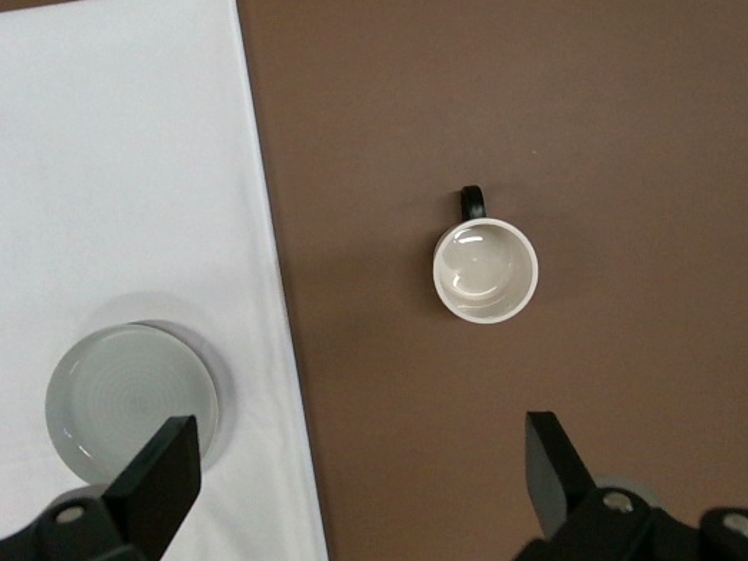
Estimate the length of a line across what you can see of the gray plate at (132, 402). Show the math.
True span ≈ 19.0 cm
Edges: (46, 416), (213, 384)
Span in pixels = √((213 - 46)² + (416 - 384)²) = 170 px
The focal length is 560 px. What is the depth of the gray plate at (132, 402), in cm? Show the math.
Distance = focal length × true span / span in pixels = 560 × 19.0 / 170 = 62.6 cm
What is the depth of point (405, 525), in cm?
59.9
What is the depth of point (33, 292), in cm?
59.5
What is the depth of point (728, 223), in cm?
57.6
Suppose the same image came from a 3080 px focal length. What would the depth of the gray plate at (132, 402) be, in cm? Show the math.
Distance = focal length × true span / span in pixels = 3080 × 19.0 / 170 = 344.2 cm
